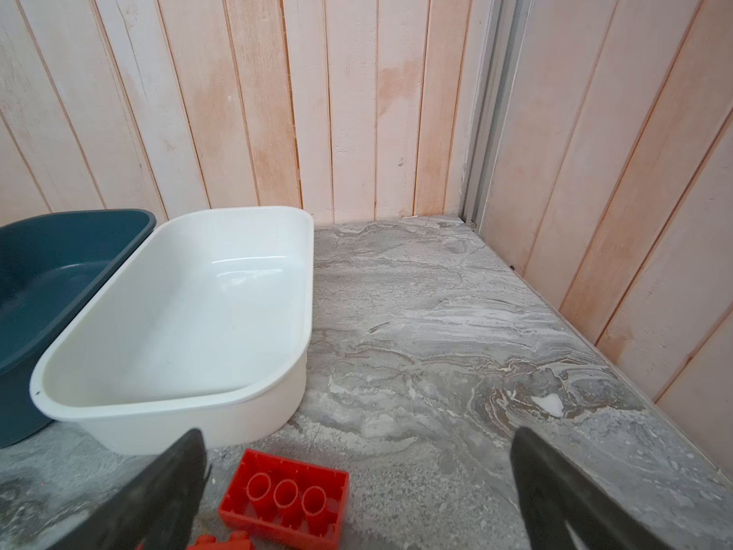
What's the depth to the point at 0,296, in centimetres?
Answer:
30.6 centimetres.
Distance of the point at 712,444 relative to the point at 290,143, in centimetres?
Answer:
53.0 centimetres.
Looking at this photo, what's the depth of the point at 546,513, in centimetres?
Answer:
8.1 centimetres.
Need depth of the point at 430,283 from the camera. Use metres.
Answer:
0.364 metres.
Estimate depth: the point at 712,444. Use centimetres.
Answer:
25.8 centimetres.
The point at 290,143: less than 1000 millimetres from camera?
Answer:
Yes.
